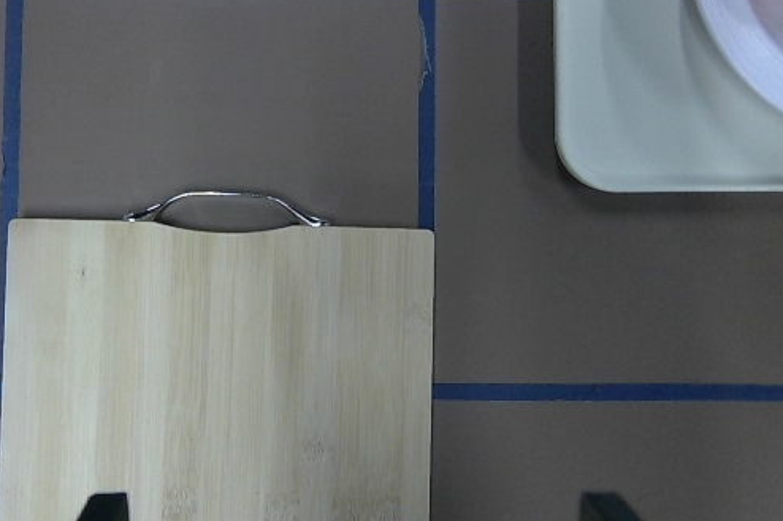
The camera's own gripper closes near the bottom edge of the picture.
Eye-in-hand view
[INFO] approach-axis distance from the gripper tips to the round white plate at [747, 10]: 29.7 centimeters
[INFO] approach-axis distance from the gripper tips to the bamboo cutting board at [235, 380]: 25.2 centimeters
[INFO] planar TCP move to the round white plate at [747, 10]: right by 25.6 centimeters, up by 16.8 centimeters
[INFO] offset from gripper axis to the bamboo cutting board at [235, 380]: left by 4.6 centimeters, down by 4.6 centimeters
